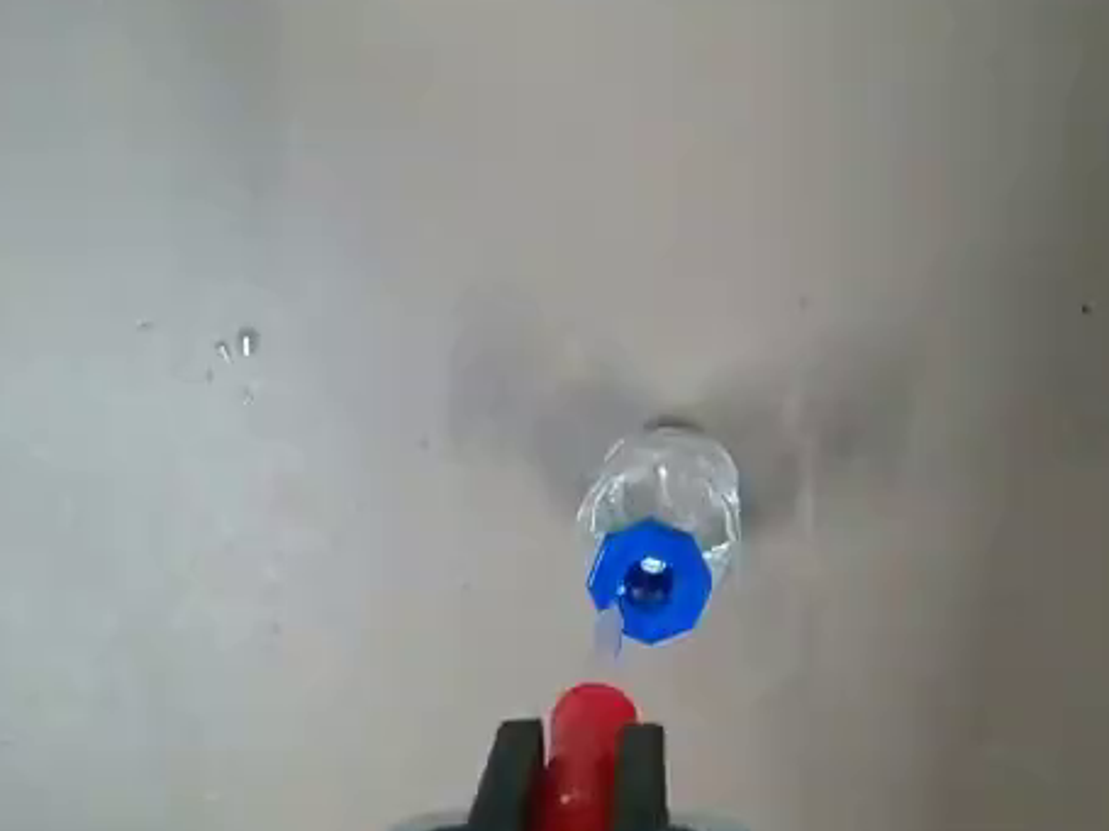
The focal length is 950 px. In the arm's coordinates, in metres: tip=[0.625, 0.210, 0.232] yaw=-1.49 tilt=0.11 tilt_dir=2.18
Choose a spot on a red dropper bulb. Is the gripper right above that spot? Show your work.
Red dropper bulb: pixel (583, 761)
Where the gripper would land: (585, 768)
Gap right in the image ~ 0.002 m
Gap up in the image ~ 0.007 m
Image right, in the arm's axes = (cos(yaw), sin(yaw)) = (cos(-1.49), sin(-1.49)) = (0.081, -0.997)
Image up, in the arm's axes = (-sin(yaw), cos(yaw)) = (0.997, 0.081)
Move = gap right * image right + gap up * image up = 0.002 * (0.081, -0.997) + 0.007 * (0.997, 0.081) = (0.007, -0.001) m
New position = tip + move = (0.625, 0.210) + (0.007, -0.001) = (0.632, 0.209) m
Length of the move = sqrt(0.007**2 + (-0.001)**2) = 0.007 m
Lined up (within 0.02 m)? 0.007 < 0.02, so yes
